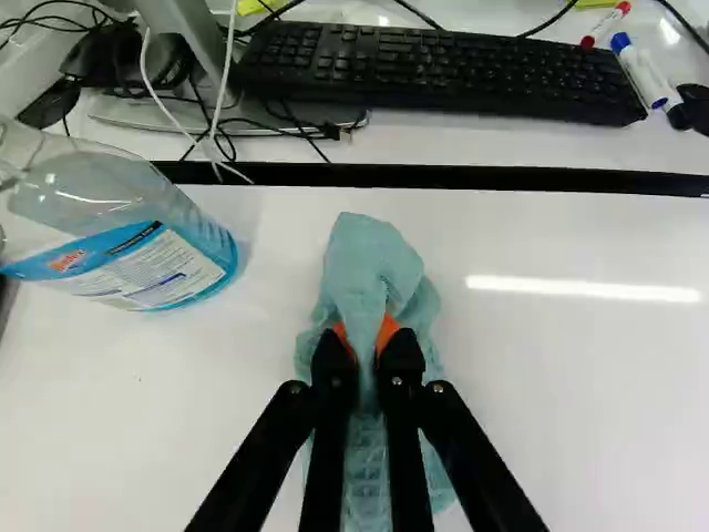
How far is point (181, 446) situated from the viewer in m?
0.208

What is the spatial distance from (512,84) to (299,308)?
31.7 centimetres

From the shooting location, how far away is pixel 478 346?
227mm

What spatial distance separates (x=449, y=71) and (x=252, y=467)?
1.201 feet

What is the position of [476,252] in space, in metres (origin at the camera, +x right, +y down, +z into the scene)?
(0.108, -0.023, 0.255)

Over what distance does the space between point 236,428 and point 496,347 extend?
0.741 ft

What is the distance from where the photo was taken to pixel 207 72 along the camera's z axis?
0.259 m

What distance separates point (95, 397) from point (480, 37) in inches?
21.32

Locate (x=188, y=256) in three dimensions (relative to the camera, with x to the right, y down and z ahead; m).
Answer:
(-0.126, -0.014, 0.189)

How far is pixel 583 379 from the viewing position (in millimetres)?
216

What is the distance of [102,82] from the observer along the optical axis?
28.8cm

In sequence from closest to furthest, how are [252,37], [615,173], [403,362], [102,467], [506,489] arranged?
[506,489]
[403,362]
[102,467]
[615,173]
[252,37]

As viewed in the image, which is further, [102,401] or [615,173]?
[615,173]

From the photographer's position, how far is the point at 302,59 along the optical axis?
0.285 meters

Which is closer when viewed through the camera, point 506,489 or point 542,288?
point 506,489

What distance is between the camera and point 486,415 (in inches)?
8.28

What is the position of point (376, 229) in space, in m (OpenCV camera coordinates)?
(0.007, -0.028, 0.157)

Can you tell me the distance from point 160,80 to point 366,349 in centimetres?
32.3

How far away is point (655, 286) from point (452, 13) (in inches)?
16.33

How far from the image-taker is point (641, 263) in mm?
246

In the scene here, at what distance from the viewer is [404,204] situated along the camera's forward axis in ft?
0.897

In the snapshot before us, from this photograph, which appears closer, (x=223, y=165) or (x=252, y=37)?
(x=223, y=165)

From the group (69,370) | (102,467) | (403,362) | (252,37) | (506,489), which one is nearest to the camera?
(506,489)
